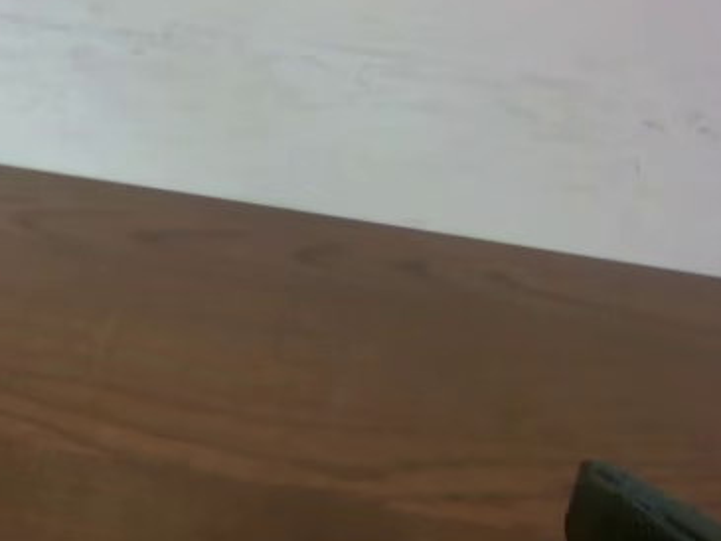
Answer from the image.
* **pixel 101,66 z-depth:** 22 inches
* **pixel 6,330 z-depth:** 15 inches
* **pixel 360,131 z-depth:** 23 inches
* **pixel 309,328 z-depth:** 17 inches
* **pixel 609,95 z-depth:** 23 inches
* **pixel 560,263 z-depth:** 24 inches
